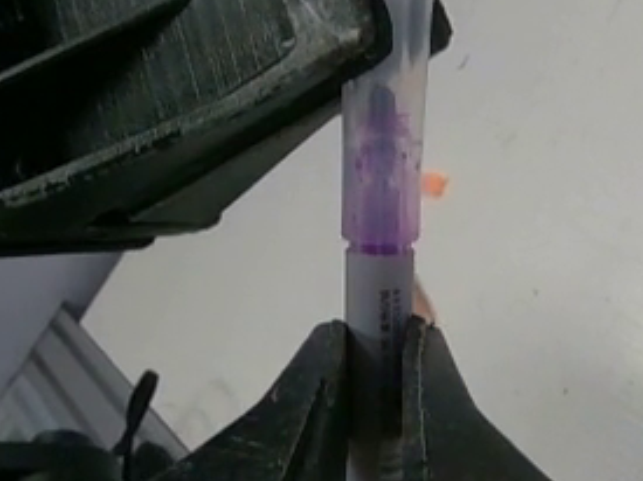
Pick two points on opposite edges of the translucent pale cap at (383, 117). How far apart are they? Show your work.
Actual span ≈ 1.2 cm
Edges: (342, 115), (421, 120)
Apparent span = √((421 − 342)² + (120 − 115)²) = 79 px
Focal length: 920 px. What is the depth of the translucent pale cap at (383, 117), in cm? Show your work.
Distance = focal length × actual span / apparent span = 920 × 1.2 / 79 = 14.0 cm
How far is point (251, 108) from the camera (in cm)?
14.2
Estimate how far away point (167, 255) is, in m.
0.706
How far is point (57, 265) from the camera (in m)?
0.743
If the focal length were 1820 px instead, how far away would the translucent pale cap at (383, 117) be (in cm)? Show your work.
Distance = focal length × actual span / apparent span = 1820 × 1.2 / 79 = 27.6 cm
